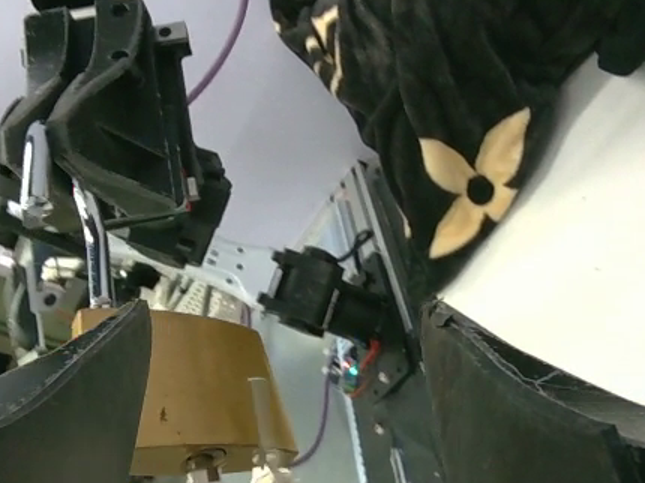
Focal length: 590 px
Is it the case that the spot at pixel (525, 378) lies farther from the camera than the spot at pixel (623, 35)?
(A) Yes
(B) No
B
which is nearer, the spot at pixel (203, 398) or the spot at pixel (485, 362)
(A) the spot at pixel (203, 398)
(B) the spot at pixel (485, 362)
B
Tell me the distance from the camera to the spot at pixel (468, 435).
(A) 24.5cm
(B) 11.3cm
B
